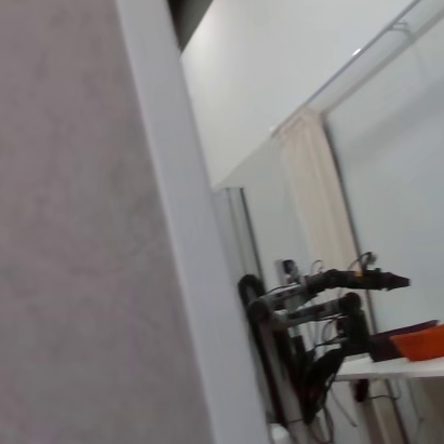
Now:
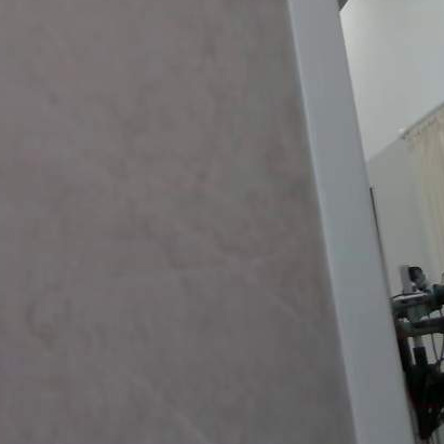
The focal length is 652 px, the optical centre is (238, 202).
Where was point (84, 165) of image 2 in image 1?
out of view
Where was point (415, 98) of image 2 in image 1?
[281, 97]
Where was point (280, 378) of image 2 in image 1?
[137, 393]
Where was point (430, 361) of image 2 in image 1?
[307, 348]
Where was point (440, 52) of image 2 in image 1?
[300, 52]
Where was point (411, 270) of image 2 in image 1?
[285, 263]
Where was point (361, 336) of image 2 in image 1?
[214, 342]
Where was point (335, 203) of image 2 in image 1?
[181, 216]
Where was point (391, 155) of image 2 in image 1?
[263, 152]
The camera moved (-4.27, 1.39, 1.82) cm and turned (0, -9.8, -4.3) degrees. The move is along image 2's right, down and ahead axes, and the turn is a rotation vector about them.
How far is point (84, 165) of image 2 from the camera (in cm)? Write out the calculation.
In image 1: out of view, so can't triangulate
Depth by eye ≈ 64.4 cm
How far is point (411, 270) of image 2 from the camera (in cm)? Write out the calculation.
In image 1: (285, 263)
Lens distortion: small
With the camera's turn undone = (285, 263) rotated by (0, 9.8, 4.3) degrees = (395, 272)
Shift in x = 395 - 411 = -16 px
Pixels from centre = 395 - 238 = 157 px
Depth = (focal length · move right - pixels from centre · move ahead) / shift = (652 · (-4.27) - 157 · 1.82) / (-16) = (-2784.04 - 285.74) / (-16) = -3069.78 / (-16) = 191.9 cm
